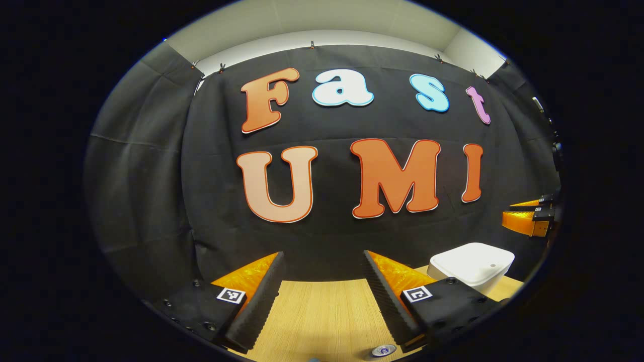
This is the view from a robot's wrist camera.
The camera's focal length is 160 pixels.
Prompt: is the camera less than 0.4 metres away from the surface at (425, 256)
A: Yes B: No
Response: B

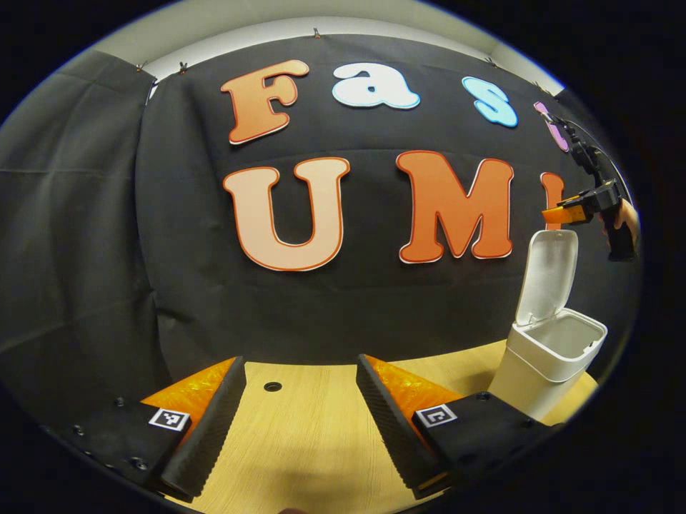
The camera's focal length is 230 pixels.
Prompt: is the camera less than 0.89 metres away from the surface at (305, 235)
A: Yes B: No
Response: A

